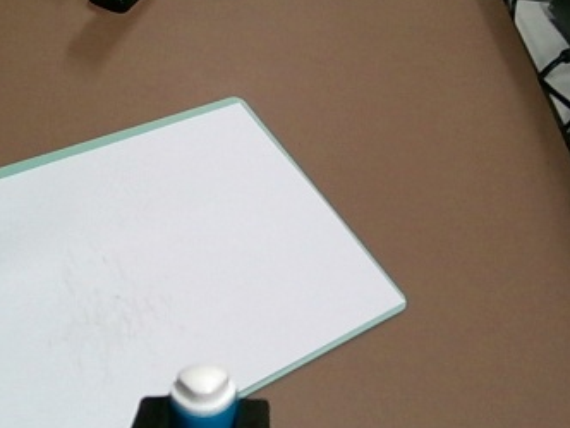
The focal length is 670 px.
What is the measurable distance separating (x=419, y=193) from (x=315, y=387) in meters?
0.190

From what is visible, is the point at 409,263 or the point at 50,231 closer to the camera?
the point at 50,231

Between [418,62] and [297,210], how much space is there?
232 millimetres

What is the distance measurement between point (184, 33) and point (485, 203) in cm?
29.5

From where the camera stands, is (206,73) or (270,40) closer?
(206,73)

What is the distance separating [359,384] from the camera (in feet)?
1.338

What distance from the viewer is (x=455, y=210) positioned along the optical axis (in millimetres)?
517

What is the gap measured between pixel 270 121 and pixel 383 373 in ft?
0.733

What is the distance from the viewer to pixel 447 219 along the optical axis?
50.9 centimetres

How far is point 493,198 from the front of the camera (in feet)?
1.752

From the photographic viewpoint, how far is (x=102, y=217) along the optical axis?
1.449ft

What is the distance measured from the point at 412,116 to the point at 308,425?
11.72 inches

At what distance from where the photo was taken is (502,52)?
2.189 feet

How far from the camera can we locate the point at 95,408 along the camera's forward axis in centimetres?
36.2

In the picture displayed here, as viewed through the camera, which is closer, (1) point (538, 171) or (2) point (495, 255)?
(2) point (495, 255)

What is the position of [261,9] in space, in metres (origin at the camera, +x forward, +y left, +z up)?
(0.630, 0.023, 0.195)

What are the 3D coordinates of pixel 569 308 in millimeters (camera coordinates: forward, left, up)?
(479, -200, -66)

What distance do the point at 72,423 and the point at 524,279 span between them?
1.059ft

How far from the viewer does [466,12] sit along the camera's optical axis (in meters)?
0.700

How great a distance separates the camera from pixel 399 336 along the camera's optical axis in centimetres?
43.5

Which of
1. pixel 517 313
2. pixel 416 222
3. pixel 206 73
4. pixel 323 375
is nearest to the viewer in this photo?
pixel 323 375

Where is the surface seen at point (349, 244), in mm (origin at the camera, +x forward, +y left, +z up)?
(471, -45, -22)

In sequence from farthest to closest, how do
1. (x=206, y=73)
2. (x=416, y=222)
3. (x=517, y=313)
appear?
(x=206, y=73)
(x=416, y=222)
(x=517, y=313)
